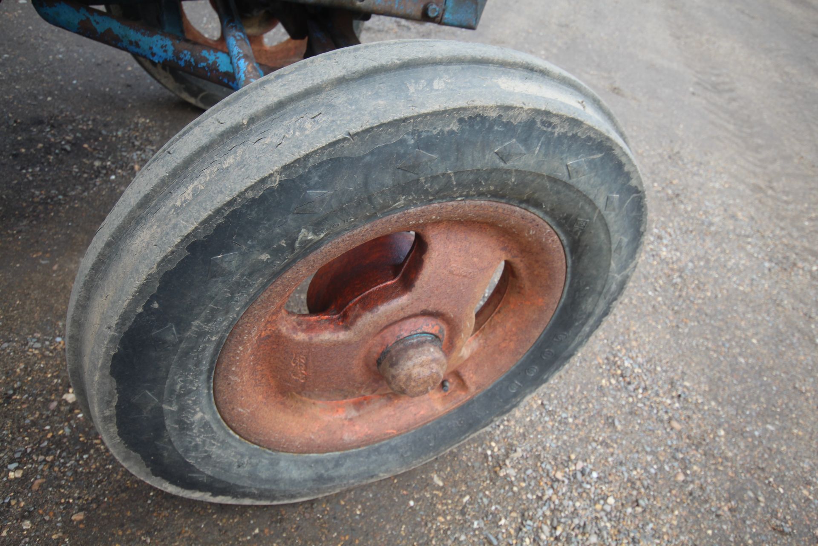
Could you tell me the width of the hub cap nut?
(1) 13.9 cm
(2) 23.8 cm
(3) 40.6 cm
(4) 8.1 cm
(4) 8.1 cm
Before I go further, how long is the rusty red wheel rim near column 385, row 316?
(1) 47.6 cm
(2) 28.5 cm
(1) 47.6 cm
